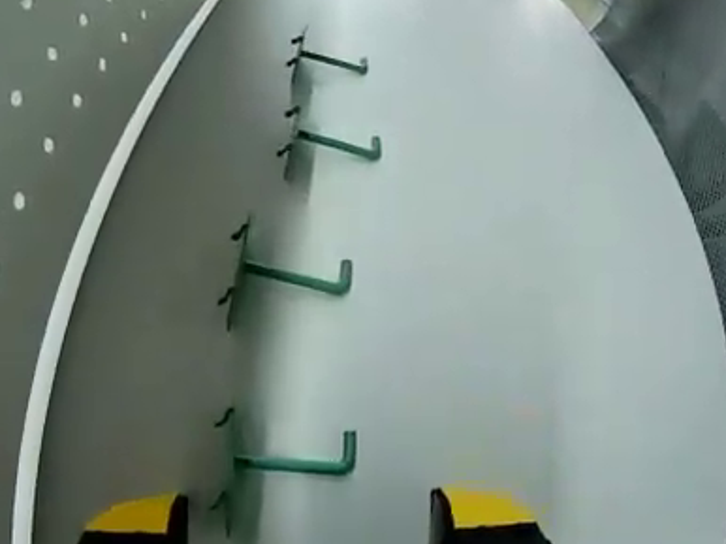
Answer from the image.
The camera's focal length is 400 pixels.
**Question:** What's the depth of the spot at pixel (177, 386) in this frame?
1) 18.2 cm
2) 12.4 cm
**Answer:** 2

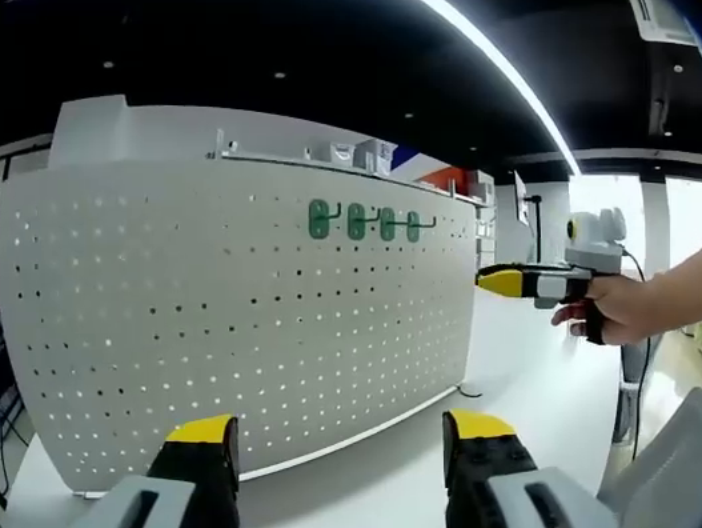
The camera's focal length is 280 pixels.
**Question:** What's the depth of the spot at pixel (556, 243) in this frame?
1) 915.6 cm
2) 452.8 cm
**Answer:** 2

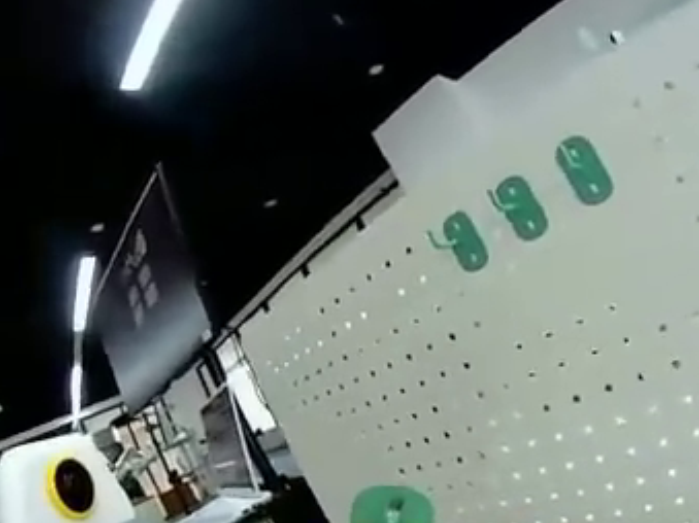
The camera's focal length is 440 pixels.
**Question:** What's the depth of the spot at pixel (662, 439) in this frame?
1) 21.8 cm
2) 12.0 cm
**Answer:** 1

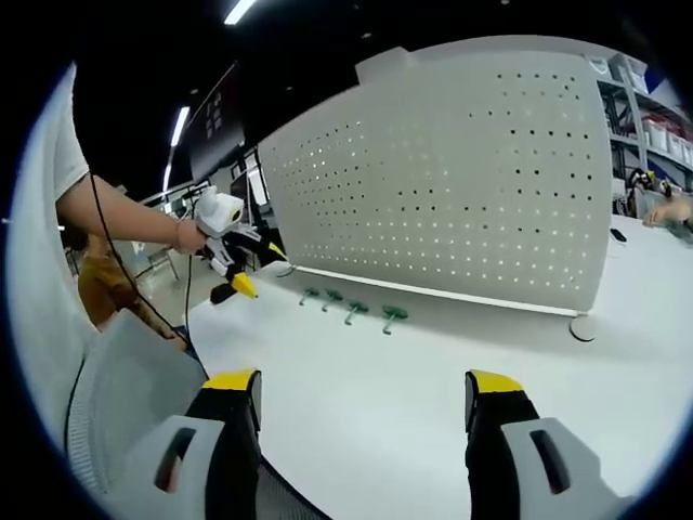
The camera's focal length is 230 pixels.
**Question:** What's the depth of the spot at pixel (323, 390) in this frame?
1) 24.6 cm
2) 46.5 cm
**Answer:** 1

